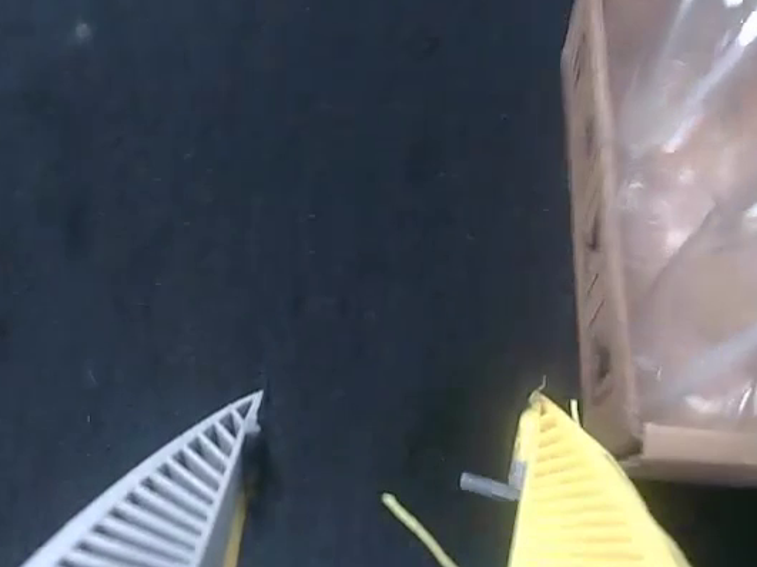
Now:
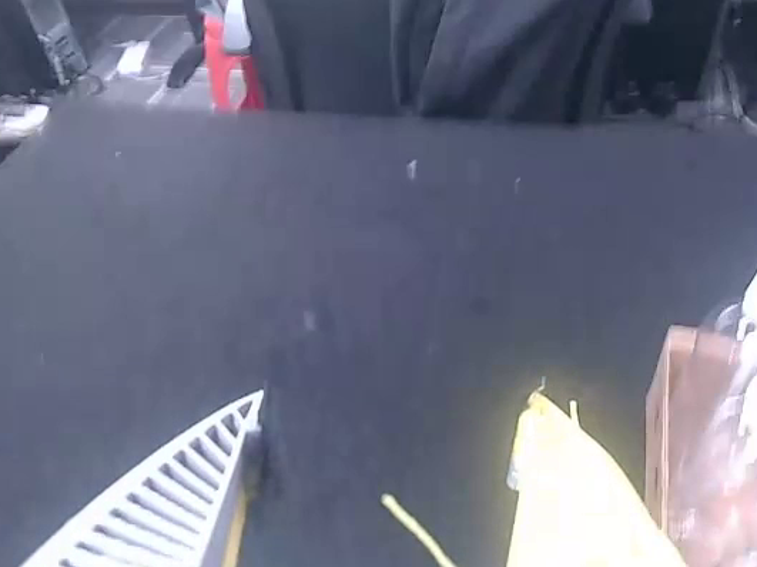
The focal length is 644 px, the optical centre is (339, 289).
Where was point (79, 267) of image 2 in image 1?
out of view
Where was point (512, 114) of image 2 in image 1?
out of view
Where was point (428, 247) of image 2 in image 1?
out of view
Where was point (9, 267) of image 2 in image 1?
out of view
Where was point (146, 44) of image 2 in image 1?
out of view
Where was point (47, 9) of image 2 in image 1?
out of view
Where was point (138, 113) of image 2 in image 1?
out of view
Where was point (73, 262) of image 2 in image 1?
out of view
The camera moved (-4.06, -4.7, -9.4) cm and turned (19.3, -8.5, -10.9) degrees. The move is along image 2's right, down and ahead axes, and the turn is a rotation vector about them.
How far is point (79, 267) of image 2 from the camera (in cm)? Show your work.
Same point in image 1: out of view, so can't triangulate
Depth by eye ~ 53.8 cm
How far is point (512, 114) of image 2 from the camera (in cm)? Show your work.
Same point in image 1: out of view, so can't triangulate
Depth by eye ~ 68.3 cm
